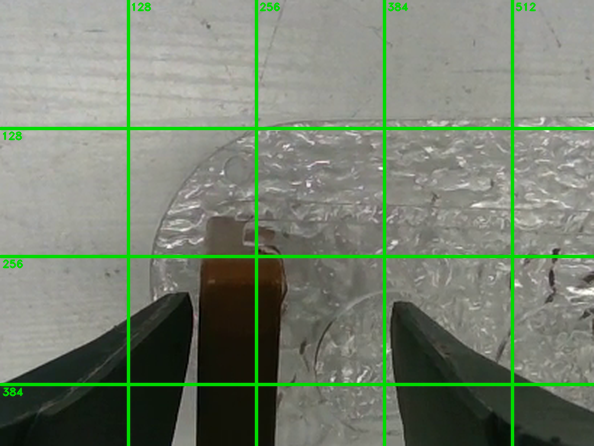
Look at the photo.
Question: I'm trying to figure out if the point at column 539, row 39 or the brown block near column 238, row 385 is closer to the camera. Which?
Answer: It's the brown block near column 238, row 385.

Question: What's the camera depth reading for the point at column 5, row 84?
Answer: Depth: 19.3 cm.

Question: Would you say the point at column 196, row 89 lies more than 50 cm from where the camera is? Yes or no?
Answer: No

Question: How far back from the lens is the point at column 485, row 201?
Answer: That's 22.1 cm.

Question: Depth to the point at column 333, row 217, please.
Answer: It's about 21.3 cm away.

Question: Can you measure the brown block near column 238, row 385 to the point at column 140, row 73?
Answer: Approximately 12.1 cm.

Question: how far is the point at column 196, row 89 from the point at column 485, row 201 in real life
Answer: Best guess: 11.6 cm.

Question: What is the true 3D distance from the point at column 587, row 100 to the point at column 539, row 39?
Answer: approx 3.1 cm

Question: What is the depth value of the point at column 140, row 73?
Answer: Close to 19.8 cm.

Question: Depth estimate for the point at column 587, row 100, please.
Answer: The depth is 22.1 cm.

